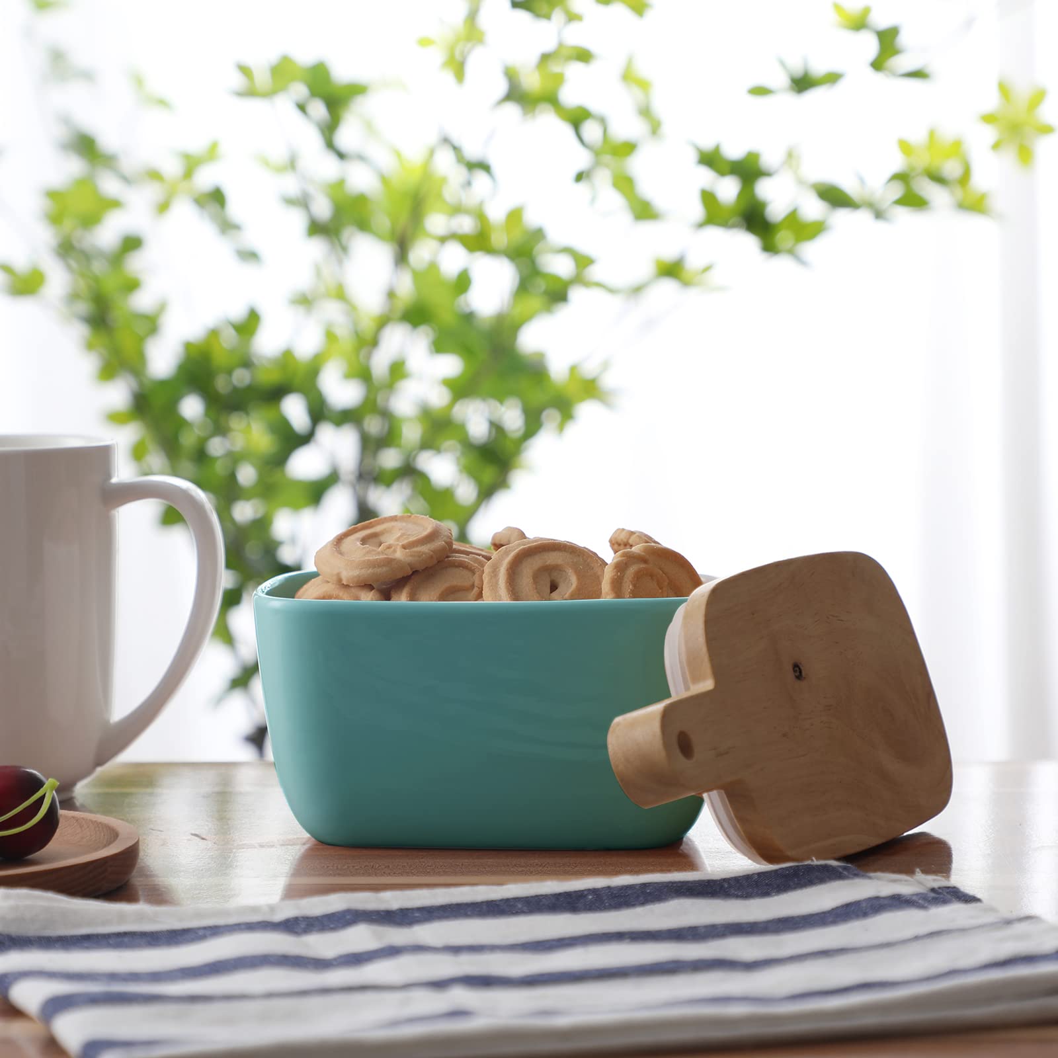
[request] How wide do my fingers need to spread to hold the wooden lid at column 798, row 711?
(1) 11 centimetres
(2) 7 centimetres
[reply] 1
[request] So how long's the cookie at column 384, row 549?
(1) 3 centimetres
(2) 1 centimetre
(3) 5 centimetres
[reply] 3
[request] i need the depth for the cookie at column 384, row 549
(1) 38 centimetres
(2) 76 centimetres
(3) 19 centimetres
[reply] 2
